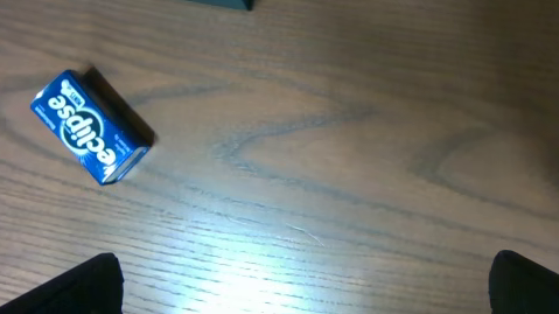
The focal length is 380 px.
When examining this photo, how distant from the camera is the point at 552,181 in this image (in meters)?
0.244

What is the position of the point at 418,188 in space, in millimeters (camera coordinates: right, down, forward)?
(95, 21, 255)

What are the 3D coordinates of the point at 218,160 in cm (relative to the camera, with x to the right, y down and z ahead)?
(-4.3, 0.2, 27.2)

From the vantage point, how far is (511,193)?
24.7cm

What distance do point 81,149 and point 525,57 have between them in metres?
0.308

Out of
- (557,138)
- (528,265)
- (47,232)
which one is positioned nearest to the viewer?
(528,265)

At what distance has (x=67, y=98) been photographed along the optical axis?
0.857ft

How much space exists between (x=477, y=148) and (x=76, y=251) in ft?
0.966

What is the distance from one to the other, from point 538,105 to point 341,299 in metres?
0.189

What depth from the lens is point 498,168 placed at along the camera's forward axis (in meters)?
0.248

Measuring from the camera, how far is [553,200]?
0.243 m

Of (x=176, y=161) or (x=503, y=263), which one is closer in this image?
(x=503, y=263)

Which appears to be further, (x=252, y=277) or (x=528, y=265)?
(x=252, y=277)

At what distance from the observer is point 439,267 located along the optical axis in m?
0.253

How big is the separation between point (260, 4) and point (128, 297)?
23.1cm

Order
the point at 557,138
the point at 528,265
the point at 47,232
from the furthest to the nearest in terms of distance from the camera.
the point at 47,232 > the point at 557,138 > the point at 528,265

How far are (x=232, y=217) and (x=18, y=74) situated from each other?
7.73 inches

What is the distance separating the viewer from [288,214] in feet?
0.873

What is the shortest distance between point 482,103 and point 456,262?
11.0cm

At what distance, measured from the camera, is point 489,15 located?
25.0cm

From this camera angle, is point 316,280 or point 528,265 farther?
point 316,280

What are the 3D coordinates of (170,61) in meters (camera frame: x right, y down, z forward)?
(-0.078, -0.070, 0.277)

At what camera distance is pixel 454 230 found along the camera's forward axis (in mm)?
252
